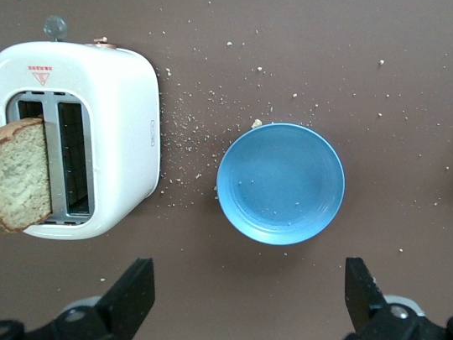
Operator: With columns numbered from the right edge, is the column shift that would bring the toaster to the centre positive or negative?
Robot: Negative
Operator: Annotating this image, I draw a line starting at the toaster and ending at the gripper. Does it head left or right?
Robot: Right
